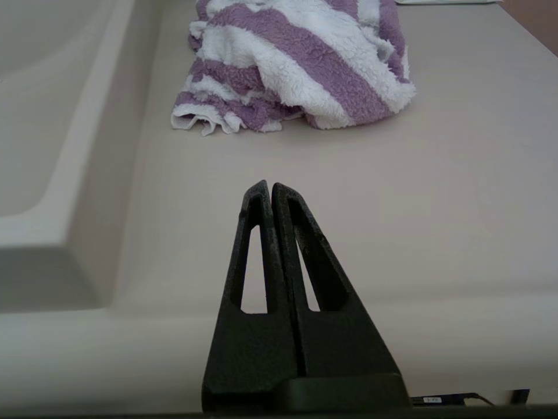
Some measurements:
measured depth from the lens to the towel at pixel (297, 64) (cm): 24.2
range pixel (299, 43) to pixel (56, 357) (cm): 22.6
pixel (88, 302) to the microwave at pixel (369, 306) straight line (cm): Not in frame
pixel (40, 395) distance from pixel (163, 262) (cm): 8.5
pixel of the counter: (454, 192)
